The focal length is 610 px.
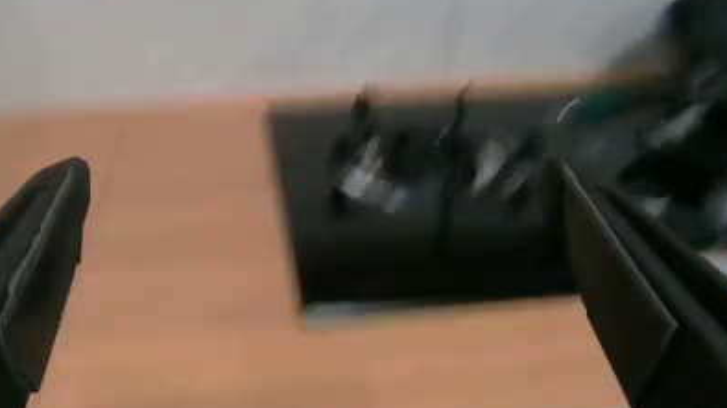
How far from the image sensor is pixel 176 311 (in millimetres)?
468

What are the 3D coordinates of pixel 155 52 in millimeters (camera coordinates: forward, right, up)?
(821, -298, 218)

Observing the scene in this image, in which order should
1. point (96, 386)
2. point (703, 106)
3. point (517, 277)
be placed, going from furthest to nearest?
point (703, 106) → point (517, 277) → point (96, 386)

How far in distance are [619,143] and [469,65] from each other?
292 mm

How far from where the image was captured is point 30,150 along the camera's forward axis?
0.673 m

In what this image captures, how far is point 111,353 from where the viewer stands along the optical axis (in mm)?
426

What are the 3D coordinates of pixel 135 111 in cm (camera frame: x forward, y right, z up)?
(78.0, -31.1, 12.7)

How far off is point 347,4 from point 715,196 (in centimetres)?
49.9

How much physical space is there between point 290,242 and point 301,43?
412 mm

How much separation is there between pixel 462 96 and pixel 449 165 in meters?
0.231

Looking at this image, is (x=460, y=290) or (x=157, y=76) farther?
(x=157, y=76)

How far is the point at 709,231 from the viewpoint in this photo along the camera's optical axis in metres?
0.600

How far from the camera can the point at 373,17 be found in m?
0.864

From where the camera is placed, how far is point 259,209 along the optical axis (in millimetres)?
597

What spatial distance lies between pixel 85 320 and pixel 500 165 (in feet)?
1.484

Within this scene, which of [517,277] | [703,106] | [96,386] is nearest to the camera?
[96,386]

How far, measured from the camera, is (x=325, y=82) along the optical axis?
900mm

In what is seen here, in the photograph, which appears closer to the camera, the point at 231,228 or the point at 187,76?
the point at 231,228

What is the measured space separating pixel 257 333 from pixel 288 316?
0.099 ft

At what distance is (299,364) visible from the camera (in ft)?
1.433

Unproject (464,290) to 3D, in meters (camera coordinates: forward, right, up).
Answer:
(0.519, 0.081, -0.071)

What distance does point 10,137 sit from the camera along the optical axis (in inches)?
27.52

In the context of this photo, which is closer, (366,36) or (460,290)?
(460,290)
